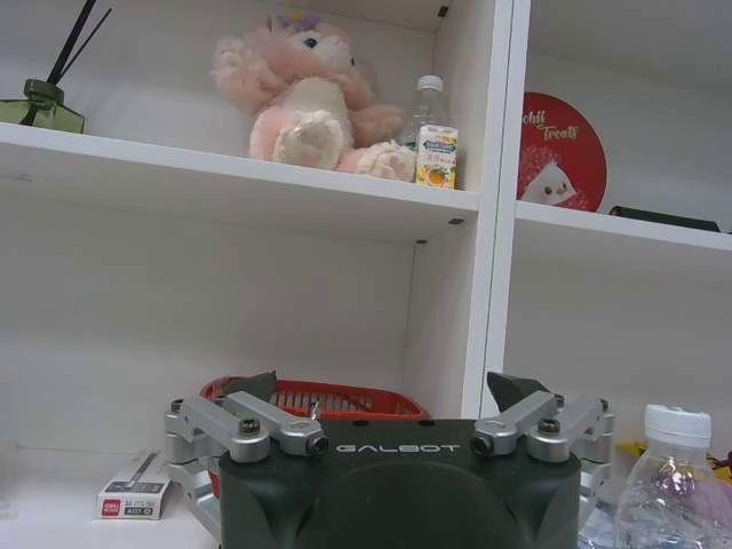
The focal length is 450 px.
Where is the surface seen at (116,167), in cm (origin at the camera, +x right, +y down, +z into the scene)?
(-22.0, -10.1, 40.4)

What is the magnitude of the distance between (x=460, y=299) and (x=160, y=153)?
305 millimetres

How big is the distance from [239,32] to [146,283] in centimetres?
37.7

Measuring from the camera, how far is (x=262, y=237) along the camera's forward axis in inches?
24.27

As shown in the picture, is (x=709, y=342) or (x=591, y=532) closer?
(x=591, y=532)

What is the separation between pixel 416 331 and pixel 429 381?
9.2 cm

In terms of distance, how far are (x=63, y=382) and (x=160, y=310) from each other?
150mm

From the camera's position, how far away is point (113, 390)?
578mm

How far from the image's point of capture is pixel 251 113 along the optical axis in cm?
51.8

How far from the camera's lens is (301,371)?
612mm

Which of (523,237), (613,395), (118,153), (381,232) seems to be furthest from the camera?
(613,395)

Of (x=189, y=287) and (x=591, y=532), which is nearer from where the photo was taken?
(x=591, y=532)

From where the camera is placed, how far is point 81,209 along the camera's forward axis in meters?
0.586

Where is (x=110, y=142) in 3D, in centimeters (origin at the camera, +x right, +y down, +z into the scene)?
(-21.3, -11.7, 38.0)

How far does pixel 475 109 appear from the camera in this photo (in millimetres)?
464

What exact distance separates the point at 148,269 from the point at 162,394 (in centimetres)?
16.6

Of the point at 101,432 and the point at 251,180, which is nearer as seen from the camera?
the point at 251,180

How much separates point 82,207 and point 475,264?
50.9 centimetres

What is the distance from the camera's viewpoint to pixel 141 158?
382 millimetres

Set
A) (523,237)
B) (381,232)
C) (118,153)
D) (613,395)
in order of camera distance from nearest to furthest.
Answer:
(118,153), (523,237), (381,232), (613,395)

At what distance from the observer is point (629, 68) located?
70.3 centimetres

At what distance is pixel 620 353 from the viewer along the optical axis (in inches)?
26.81

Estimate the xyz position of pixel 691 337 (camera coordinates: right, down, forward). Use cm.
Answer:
(52.8, 9.5, 69.9)
